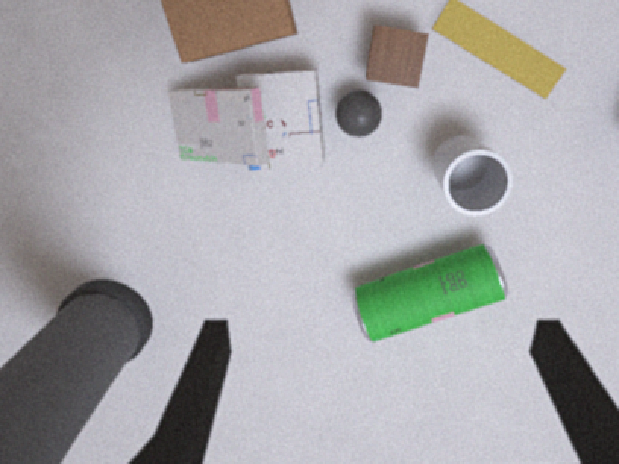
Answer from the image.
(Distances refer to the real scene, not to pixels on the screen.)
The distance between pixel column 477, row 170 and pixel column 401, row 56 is 13 cm.
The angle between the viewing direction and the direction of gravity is 22 degrees.
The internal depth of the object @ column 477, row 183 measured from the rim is 6 cm.
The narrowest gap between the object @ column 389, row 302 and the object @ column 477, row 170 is 5 cm.
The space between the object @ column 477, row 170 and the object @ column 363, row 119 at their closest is 6 cm.
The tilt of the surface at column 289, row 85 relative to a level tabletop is 0 degrees.
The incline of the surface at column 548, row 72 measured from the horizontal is 0 degrees.
